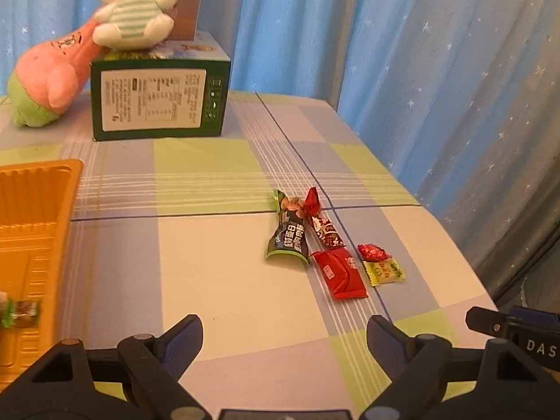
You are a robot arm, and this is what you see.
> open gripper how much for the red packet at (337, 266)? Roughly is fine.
4 cm
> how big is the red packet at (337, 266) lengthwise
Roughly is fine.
5 cm
